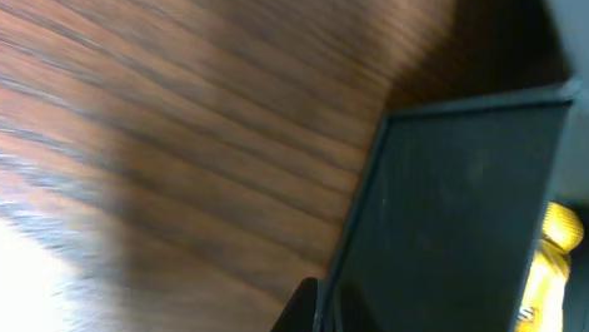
Is the spot at pixel (353, 318) less than 3.6 cm from the camera? Answer in JSON.
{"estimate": false}

Q: distance between the spot at pixel (171, 179) and the spot at pixel (251, 177), in cm? Answer in JSON.
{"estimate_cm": 2.7}

Depth estimate for the spot at pixel (414, 112), please. Use cm. Answer in JSON.
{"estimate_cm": 15.2}

What is the direct line distance between the spot at pixel (179, 62) and the spot at pixel (414, 112), in cm? Answer in JSON.
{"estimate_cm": 8.7}

Let me know the depth of the spot at pixel (251, 177). Use cm. Answer in JSON.
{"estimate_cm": 14.9}

Let me know the depth of the spot at pixel (171, 179). Use cm. Answer in JSON.
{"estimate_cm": 13.8}

